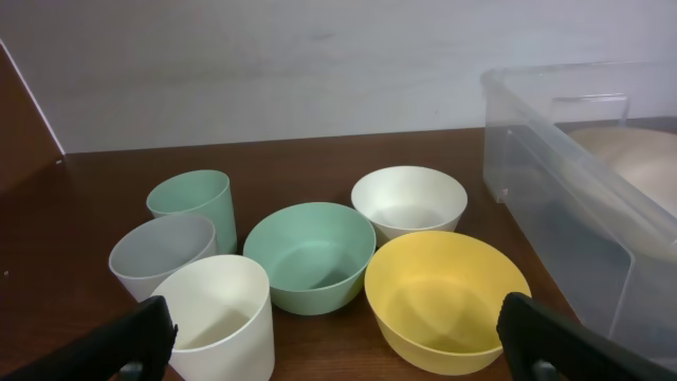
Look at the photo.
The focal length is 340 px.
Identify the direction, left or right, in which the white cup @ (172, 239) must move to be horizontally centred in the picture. right
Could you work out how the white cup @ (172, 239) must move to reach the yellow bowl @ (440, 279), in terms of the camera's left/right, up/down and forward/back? right 23.8cm, down 3.9cm and forward 1.7cm
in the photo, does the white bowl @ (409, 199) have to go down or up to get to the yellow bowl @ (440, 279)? down
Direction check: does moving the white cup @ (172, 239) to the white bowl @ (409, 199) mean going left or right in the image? right
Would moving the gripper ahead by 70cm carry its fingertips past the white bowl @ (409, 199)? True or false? true
